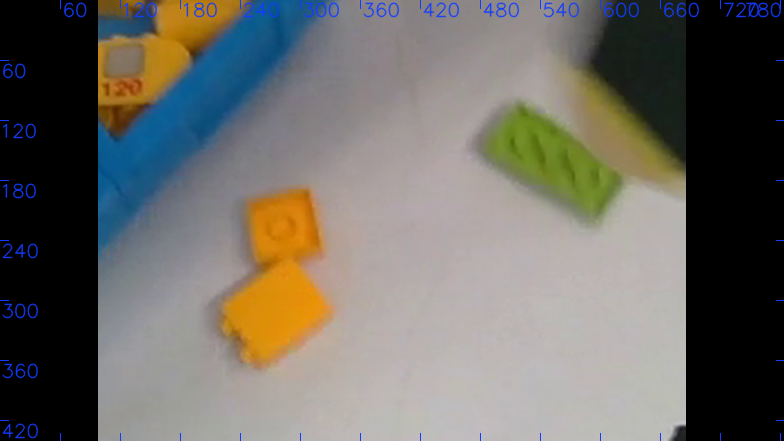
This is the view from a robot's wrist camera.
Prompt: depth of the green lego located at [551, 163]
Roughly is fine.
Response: 41 cm.

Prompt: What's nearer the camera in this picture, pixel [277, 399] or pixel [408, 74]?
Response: Pixel [277, 399].

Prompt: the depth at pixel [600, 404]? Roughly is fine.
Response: 37 cm.

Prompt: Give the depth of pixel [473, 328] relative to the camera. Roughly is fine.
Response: 39 cm.

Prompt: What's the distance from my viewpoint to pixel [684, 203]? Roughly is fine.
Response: 41 cm.

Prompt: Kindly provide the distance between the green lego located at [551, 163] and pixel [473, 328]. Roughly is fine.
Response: 9 cm.

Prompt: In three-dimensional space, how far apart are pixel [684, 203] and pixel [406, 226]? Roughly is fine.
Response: 13 cm.

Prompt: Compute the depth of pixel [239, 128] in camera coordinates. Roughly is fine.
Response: 44 cm.

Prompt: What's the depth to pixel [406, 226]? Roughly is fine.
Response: 41 cm.

